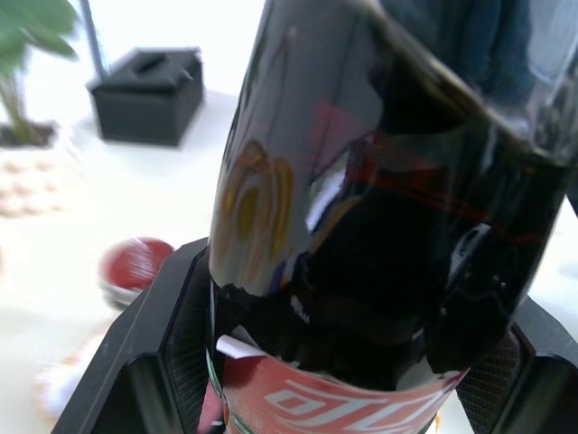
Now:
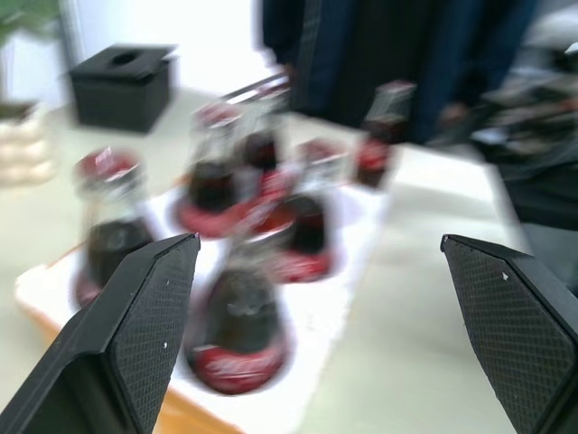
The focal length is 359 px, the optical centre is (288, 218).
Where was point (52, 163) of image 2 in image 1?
[79, 184]
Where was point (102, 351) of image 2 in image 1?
on the gripper
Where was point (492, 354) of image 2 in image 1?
on the gripper
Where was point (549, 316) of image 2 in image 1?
on the gripper
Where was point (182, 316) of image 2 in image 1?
on the gripper
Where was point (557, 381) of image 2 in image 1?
on the gripper
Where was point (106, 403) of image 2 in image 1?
on the gripper
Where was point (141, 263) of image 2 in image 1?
on the gripper
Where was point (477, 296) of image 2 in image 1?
on the gripper
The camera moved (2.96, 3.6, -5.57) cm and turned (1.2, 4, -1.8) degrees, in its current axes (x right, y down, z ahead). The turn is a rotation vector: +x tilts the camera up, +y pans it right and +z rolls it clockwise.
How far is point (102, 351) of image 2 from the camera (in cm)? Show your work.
Same point in image 1: it moves with the camera, so can't triangulate
Estimated depth ≈ 5.5 cm
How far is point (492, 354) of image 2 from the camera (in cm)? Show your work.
Same point in image 1: it moves with the camera, so can't triangulate
Estimated depth ≈ 7.8 cm
